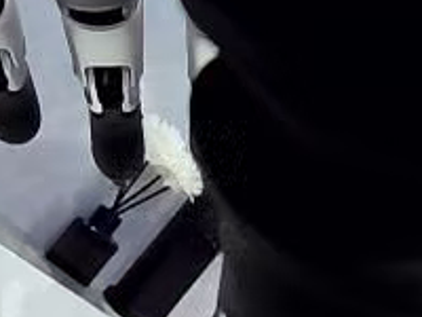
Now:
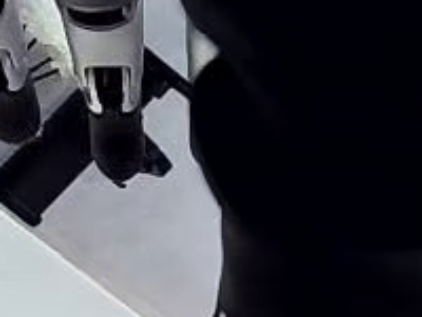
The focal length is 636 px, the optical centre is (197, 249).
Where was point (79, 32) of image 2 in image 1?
on the gripper
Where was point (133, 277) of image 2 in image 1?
out of view
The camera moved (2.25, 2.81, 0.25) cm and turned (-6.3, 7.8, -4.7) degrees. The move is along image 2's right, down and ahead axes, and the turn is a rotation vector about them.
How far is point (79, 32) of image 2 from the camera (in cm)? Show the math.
Match in image 1: it moves with the camera, so can't triangulate
Estimated depth ≈ 13.7 cm
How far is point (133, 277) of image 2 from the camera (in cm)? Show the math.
Match in image 1: out of view, so can't triangulate
Estimated depth ≈ 70.0 cm
